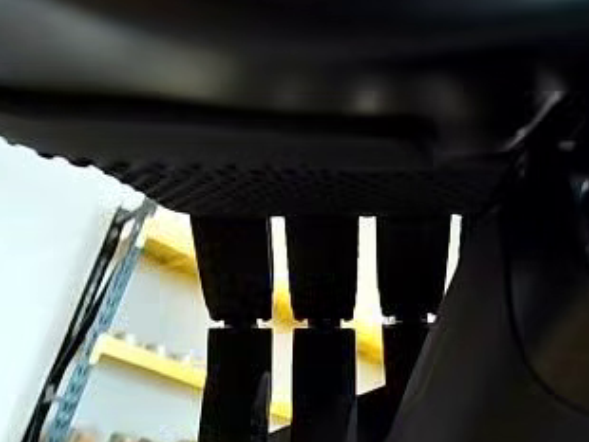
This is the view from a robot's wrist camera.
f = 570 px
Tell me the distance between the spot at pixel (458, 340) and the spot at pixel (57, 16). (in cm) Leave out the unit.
5.2

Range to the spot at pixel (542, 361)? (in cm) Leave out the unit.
6.0

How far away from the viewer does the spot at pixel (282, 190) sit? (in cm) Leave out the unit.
8.5

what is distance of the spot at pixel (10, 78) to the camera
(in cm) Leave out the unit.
6.0

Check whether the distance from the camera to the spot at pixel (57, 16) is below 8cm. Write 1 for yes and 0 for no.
1

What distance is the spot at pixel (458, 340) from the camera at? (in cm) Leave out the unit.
6.9

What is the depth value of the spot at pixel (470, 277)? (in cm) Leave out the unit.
7.0

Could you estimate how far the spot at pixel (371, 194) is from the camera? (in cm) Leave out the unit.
8.2

